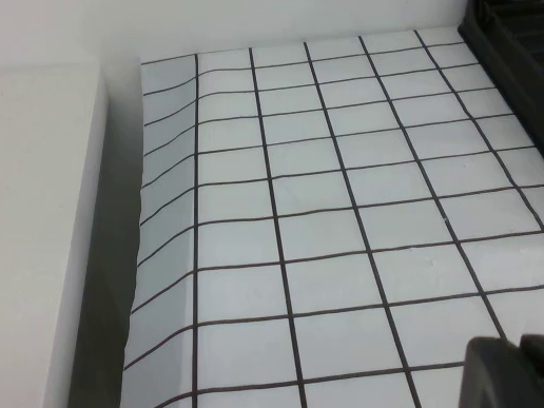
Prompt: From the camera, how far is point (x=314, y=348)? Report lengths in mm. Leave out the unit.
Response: 326

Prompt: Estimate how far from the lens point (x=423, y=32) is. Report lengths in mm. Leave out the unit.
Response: 615

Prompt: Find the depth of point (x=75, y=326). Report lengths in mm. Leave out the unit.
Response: 377

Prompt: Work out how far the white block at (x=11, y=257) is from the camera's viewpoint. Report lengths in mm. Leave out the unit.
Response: 404

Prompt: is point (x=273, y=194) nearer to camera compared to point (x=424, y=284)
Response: No.

